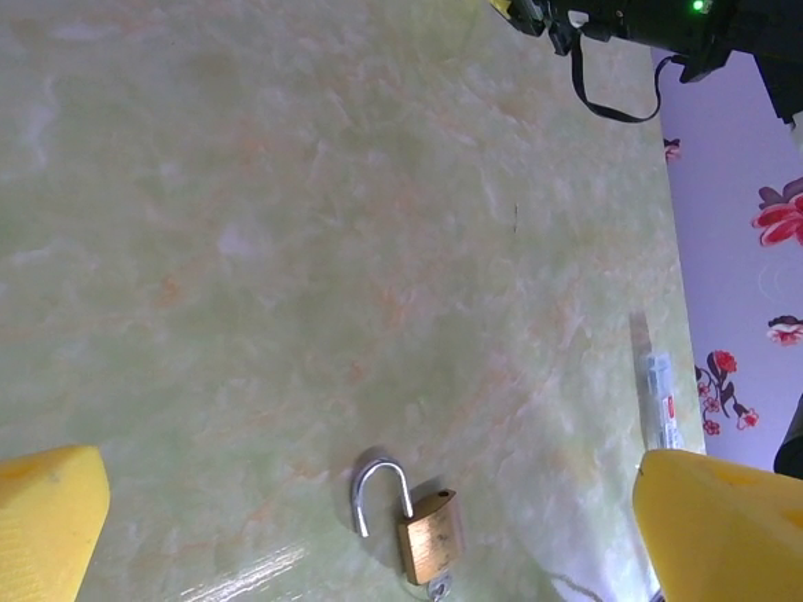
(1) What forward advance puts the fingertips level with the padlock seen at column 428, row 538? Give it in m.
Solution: Approx. 0.139 m
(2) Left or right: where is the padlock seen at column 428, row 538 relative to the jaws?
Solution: Right
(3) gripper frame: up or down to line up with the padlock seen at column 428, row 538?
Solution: Down
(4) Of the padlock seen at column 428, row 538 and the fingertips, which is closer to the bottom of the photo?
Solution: The padlock seen at column 428, row 538
